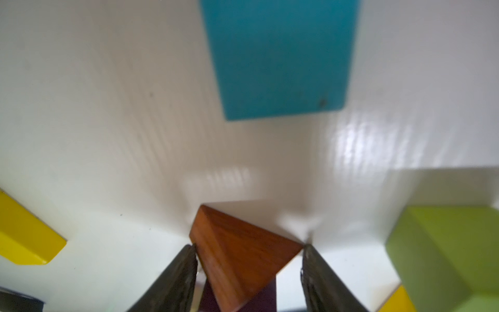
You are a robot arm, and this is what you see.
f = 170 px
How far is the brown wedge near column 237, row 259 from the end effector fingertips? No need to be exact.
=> About 2 cm straight-line.
